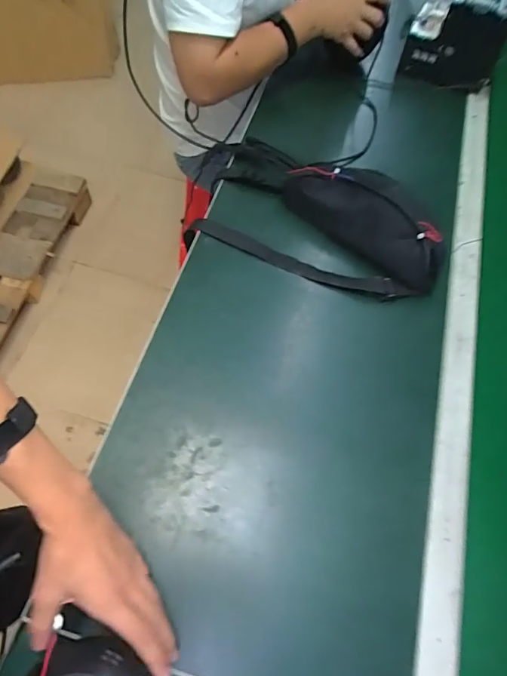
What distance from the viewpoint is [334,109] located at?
0.88 meters

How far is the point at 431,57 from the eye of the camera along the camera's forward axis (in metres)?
0.86

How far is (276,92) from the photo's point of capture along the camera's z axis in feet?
2.77

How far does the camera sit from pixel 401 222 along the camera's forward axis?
2.084ft

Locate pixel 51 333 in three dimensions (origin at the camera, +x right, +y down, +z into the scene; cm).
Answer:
(-66.2, -1.4, 144.1)

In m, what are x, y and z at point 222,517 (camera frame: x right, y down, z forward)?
(-0.036, 0.205, 0.503)

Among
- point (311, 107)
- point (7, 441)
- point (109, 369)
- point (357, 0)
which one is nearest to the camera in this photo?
point (7, 441)

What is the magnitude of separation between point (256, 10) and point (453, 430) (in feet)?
2.58

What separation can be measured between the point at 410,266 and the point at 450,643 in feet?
1.51

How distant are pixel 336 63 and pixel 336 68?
1.7cm

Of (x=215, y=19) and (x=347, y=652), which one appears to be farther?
(x=215, y=19)

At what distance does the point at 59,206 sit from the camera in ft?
4.94

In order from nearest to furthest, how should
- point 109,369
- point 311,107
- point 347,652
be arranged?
point 347,652 → point 311,107 → point 109,369

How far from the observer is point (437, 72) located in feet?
2.91

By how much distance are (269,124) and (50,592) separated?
822 mm

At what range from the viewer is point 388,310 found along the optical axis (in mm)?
645

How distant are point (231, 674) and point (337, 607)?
0.12m

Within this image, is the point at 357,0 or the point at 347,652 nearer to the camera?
the point at 347,652

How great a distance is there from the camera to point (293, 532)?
0.49 m

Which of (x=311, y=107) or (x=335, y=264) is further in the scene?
(x=311, y=107)

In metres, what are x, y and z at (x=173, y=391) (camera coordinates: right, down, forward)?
(-0.105, 0.071, 0.582)

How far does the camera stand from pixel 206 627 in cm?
45.2

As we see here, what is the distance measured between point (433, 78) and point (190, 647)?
3.427 feet
